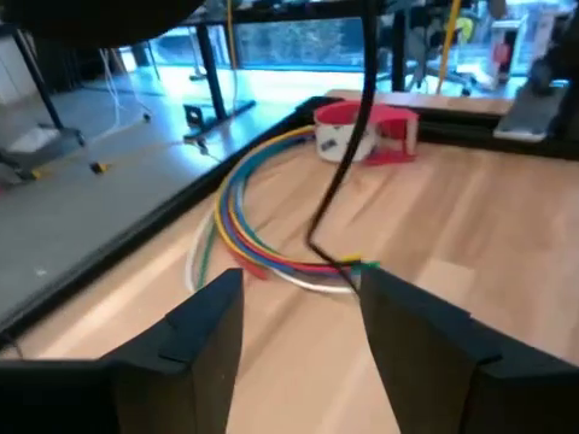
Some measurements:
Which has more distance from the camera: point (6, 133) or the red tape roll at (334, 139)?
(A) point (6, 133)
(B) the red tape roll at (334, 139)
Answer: (A)
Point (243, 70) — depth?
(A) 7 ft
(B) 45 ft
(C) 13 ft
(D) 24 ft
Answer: (C)
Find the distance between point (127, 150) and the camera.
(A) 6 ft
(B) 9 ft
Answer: (B)
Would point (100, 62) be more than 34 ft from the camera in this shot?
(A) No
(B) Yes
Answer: (A)
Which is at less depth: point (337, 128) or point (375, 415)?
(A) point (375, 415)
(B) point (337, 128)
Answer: (A)
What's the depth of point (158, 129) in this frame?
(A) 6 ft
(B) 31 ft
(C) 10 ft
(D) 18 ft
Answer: (C)
